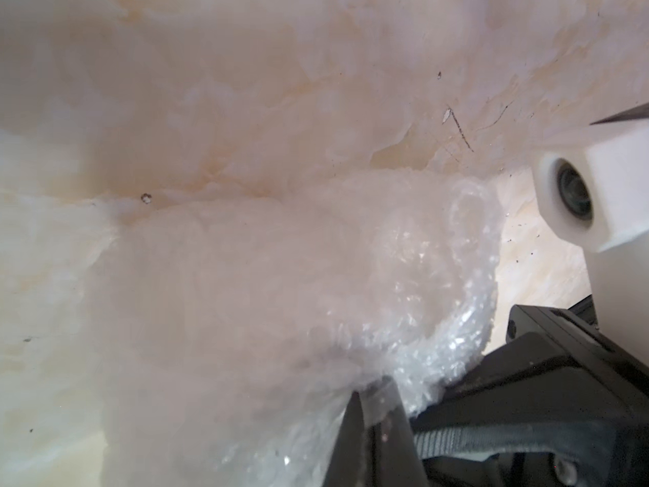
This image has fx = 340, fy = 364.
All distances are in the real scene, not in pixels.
From the point at (545, 125) to the point at (586, 397) it is 17.3 centimeters.
The distance from the camera to the point at (586, 397) comes out to 9.6 centimeters.
Between the point at (523, 130) and the point at (329, 405), the one closer to the camera is the point at (329, 405).
From the lens, the point at (545, 125) is about 20.5 centimeters away.
In the real scene, the point at (279, 148) and the point at (329, 405) are separated by 9.4 centimeters, point to point.
The point at (422, 55) has a depth from the camera of 14.8 centimeters.
The photo places the point at (100, 65) at a depth of 11.1 centimeters.
The z-distance from the camera to the point at (279, 148) is 14.5 centimeters.
